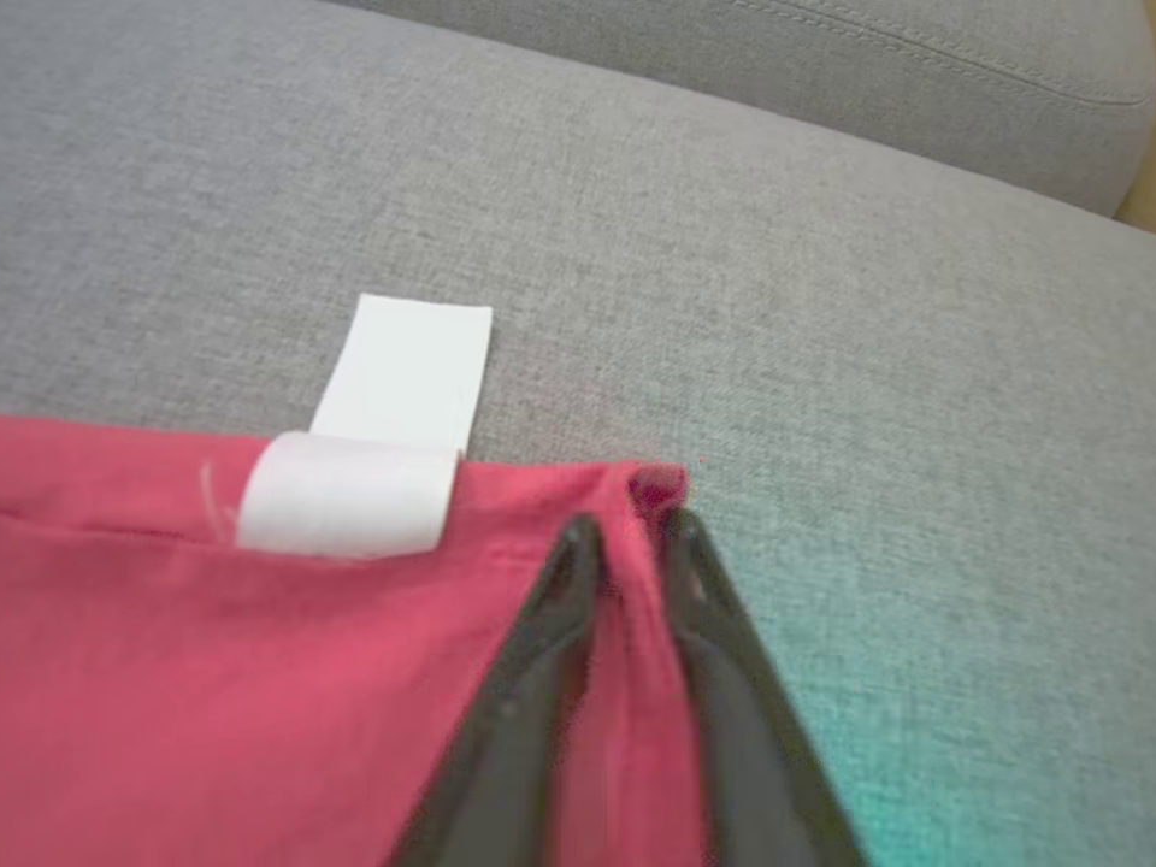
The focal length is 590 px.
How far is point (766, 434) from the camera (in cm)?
11.7
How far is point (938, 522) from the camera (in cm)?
11.6
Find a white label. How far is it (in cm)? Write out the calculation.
Pixel: (383, 422)
Endpoints: (337, 361), (482, 382)
Span in the image = √((482 − 337)² + (382 − 361)²) = 147 px
Actual span ≈ 2.6 cm
Distance from the camera = focal length × actual span ÷ span in the image = 590 × 2.6 ÷ 147 = 10.4 cm
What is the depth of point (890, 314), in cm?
14.0
